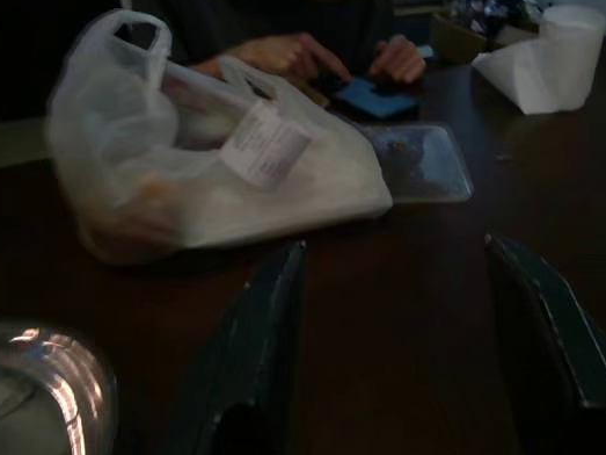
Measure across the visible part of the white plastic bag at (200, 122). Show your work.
Actual size ≈ 21.3 cm
Edge pixels: (51, 153), (308, 100)
Size in pixels = √((308 - 51)² + (153 - 100)²) = 262 px
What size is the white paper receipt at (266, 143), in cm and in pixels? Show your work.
Actual size ≈ 5.3 cm
Edge pixels: (243, 177), (284, 119)
Size in pixels = √((284 - 243)² + (177 - 119)²) = 71 px
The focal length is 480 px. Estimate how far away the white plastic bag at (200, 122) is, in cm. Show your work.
Distance from the camera = focal length · actual size / size in pixels = 480 · 21.3 / 262 = 39.0 cm
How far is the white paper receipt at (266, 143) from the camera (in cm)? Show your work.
Distance from the camera = focal length · actual size / size in pixels = 480 · 5.3 / 71 = 35.8 cm
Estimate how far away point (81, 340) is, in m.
0.236
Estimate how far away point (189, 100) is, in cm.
44.6
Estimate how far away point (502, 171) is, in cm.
48.8
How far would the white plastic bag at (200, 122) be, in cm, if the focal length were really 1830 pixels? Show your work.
Distance from the camera = focal length · actual size / size in pixels = 1830 · 21.3 / 262 = 148.8 cm
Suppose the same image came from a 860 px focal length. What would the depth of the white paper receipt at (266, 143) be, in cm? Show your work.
Distance from the camera = focal length · actual size / size in pixels = 860 · 5.3 / 71 = 64.2 cm
